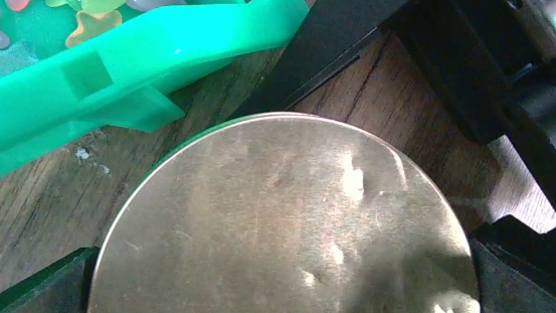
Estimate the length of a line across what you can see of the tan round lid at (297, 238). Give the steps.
True span ≈ 7.5 cm
Endpoints: (107, 238), (466, 238)
Span in pixels = 466 − 107 = 359 px
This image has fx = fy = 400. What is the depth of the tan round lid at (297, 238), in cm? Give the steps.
Depth = focal length × true span ÷ span in pixels = 400 × 7.5 ÷ 359 = 8.4 cm
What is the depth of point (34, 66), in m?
0.066
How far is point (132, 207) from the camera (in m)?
0.080
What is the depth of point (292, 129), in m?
0.085
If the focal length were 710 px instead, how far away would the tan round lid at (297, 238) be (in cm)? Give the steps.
Depth = focal length × true span ÷ span in pixels = 710 × 7.5 ÷ 359 = 14.8 cm
